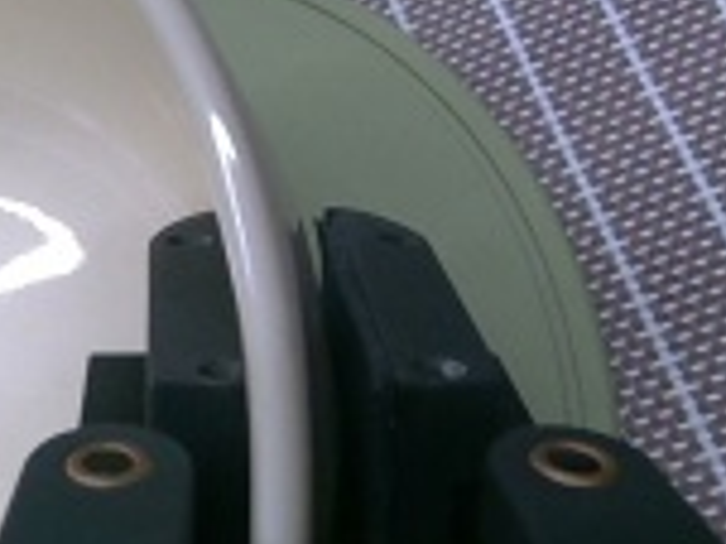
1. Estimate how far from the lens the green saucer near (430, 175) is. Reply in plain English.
143 mm.
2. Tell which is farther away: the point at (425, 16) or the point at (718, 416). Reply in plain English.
That's the point at (425, 16).
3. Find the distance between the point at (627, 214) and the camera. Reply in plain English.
Around 141 mm.
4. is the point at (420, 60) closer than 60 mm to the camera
No
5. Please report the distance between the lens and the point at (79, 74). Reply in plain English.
Around 143 mm.
